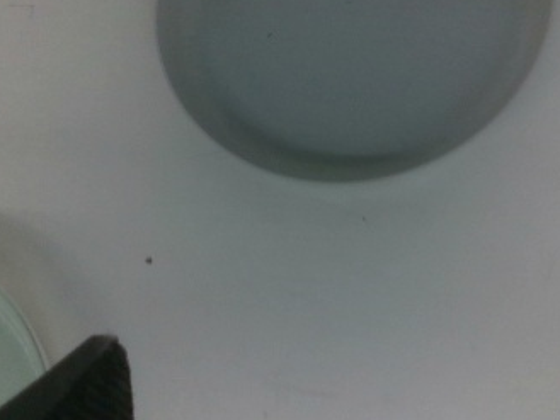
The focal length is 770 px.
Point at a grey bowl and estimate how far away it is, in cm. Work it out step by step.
Position in the image: (354, 0)
Endpoints: (157, 29), (545, 29)
Apparent span = 545 − 157 = 388 px
True span ≈ 18.1 cm
Distance = focal length × true span / apparent span = 770 × 18.1 / 388 = 35.9 cm
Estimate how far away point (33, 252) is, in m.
0.371
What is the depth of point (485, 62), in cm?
35.4
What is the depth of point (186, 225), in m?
0.360
